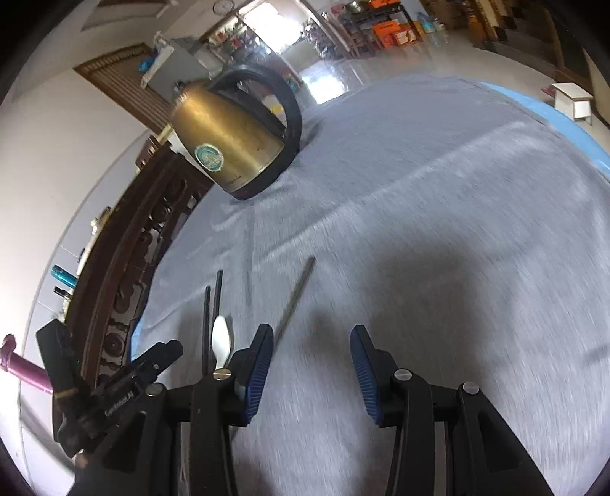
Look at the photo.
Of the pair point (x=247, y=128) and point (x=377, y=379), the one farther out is point (x=247, y=128).
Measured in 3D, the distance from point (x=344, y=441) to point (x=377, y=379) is 97 millimeters.
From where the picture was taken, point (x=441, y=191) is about 174 millimeters away.
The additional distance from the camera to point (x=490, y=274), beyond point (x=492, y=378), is 28 millimeters.
